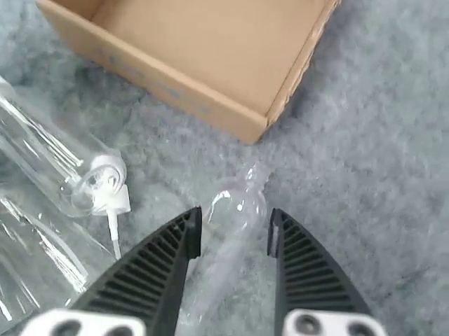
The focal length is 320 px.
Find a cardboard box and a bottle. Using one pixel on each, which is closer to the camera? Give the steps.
Cardboard box: at (225, 61), depth: about 23.9 cm
Bottle: at (78, 173), depth: about 21.3 cm
Depths: 21.3 < 23.9
Closer: bottle
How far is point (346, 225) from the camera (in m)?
0.22
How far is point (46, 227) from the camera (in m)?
0.21
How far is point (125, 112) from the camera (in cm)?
22.5
